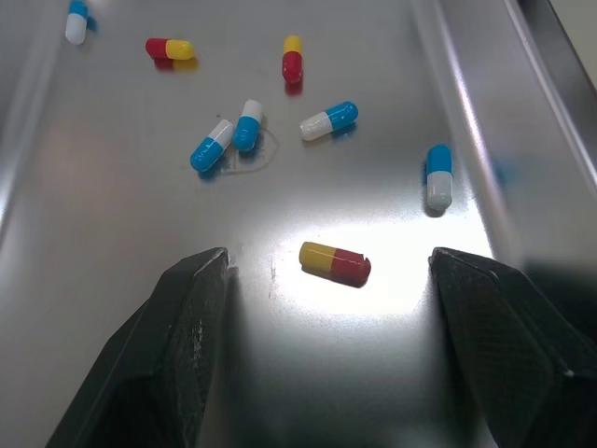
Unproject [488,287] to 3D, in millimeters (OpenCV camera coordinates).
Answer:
(38, 13, 75)

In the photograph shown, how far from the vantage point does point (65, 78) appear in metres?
0.16

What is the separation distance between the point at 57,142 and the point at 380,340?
0.457 ft

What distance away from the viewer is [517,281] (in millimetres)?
73

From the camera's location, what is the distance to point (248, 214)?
11.9 centimetres

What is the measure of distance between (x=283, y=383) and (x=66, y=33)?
0.565 feet

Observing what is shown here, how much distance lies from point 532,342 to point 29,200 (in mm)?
157

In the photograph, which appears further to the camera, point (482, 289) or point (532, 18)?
point (532, 18)

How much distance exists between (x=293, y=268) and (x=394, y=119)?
6.3 cm

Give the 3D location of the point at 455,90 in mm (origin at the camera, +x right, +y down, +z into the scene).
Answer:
(51, -44, 124)

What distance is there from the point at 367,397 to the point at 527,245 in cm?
6.2

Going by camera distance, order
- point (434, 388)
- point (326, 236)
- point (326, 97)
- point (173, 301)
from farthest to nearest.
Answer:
1. point (326, 97)
2. point (326, 236)
3. point (434, 388)
4. point (173, 301)

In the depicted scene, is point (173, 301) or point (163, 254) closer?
point (173, 301)

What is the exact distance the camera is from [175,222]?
4.75 inches

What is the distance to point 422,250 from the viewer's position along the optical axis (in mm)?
108

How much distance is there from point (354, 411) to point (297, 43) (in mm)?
123

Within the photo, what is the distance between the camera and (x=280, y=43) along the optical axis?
0.490 feet

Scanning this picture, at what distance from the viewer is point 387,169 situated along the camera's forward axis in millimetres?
120

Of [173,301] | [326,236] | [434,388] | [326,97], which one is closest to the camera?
[173,301]

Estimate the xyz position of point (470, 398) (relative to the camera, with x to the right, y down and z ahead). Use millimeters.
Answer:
(41, 44, 91)

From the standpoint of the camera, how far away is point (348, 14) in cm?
15.1

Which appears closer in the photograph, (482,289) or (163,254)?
(482,289)

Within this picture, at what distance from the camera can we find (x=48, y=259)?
4.71 inches
